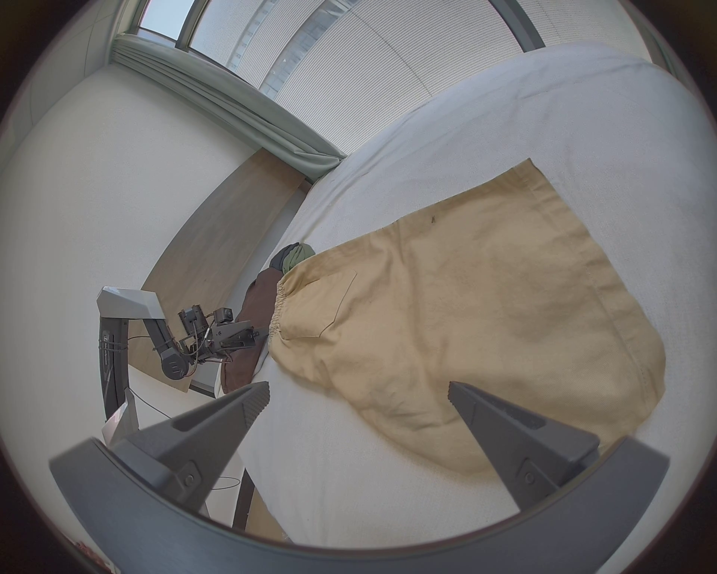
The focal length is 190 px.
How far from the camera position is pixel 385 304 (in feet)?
0.762

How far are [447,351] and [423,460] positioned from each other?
9.1cm

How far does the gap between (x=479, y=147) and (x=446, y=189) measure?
0.111 meters

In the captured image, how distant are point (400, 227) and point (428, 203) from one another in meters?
0.064

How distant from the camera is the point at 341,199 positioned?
59.8cm

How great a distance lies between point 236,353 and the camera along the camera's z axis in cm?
46.3

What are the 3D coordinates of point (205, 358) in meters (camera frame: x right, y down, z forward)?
(-0.306, 0.141, 0.318)

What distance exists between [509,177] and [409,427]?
259mm

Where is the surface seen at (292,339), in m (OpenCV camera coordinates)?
(-0.104, 0.082, 0.297)

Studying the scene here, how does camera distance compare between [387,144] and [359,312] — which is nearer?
[359,312]

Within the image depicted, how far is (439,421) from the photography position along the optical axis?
123 mm

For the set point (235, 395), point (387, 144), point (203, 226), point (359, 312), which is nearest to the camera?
point (235, 395)

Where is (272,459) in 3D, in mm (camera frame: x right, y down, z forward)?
(-129, 262, 222)

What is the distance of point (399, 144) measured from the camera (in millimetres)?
514

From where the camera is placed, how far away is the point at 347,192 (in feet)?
1.915

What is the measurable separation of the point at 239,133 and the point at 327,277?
1.441 meters

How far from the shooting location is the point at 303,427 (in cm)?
21.8

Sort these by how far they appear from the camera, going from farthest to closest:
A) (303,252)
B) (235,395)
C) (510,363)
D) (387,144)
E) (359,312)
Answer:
(387,144)
(303,252)
(359,312)
(510,363)
(235,395)

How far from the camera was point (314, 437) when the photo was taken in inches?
7.77

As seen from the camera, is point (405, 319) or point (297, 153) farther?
point (297, 153)

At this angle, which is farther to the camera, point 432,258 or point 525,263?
point 432,258

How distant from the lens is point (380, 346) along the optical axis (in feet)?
0.628

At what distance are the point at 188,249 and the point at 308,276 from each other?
0.844 metres
